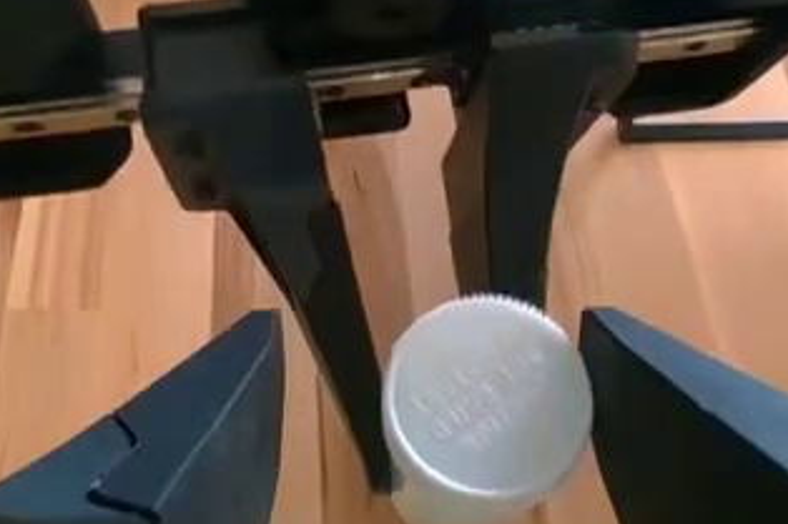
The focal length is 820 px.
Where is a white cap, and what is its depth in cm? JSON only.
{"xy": [485, 407], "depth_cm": 10.4}
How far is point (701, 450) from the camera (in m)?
0.076
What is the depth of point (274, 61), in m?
0.151
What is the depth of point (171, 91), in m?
0.145
